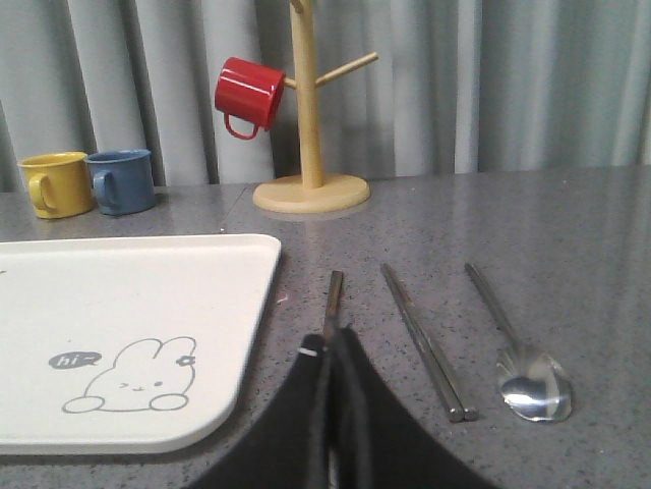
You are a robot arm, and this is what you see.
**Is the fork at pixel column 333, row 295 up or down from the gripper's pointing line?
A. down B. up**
A

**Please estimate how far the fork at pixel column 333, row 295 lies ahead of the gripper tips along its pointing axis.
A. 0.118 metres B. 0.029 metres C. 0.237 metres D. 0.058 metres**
C

